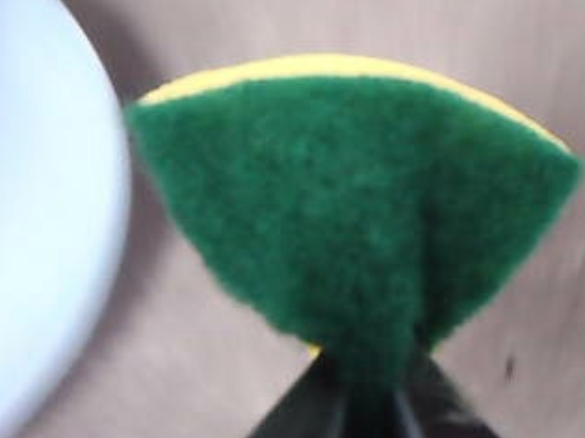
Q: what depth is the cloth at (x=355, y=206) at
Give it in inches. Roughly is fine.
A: I'd estimate 5 in.
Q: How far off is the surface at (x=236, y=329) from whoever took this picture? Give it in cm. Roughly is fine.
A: The surface at (x=236, y=329) sits about 27 cm away.
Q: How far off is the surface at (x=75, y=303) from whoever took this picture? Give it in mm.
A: 265 mm from the camera.
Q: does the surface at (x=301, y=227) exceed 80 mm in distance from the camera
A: yes
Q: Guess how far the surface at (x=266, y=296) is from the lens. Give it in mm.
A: Estimated at 123 mm.
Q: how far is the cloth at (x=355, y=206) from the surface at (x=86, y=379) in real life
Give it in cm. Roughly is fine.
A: Looks like 18 cm.
